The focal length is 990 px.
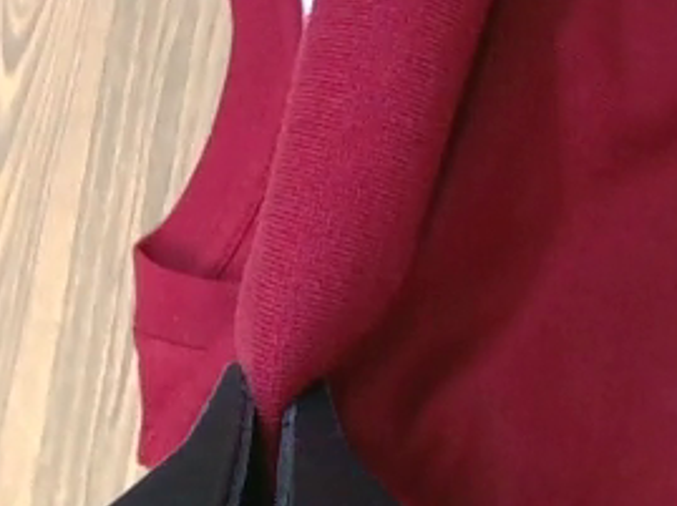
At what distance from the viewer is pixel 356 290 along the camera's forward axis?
5.02 inches

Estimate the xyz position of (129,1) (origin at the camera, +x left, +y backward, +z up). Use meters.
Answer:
(0.064, -0.300, 0.077)

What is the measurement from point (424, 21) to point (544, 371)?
0.259ft

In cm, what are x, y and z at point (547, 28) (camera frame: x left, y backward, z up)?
(-3.7, -17.7, 4.0)

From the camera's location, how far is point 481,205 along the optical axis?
0.568ft

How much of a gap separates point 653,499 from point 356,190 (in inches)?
3.86

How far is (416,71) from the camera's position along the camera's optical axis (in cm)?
13.3

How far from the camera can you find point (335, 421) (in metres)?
0.120

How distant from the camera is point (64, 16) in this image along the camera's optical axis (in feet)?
1.035

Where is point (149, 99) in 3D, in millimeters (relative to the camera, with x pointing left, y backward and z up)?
(56, -294, 46)

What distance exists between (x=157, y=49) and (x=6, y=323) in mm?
105

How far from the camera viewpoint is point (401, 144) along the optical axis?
0.132 metres

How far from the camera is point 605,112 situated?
18.1cm

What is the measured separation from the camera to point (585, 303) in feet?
0.609

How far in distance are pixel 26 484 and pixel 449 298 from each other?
7.74 inches

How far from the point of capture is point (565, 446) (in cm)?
18.6
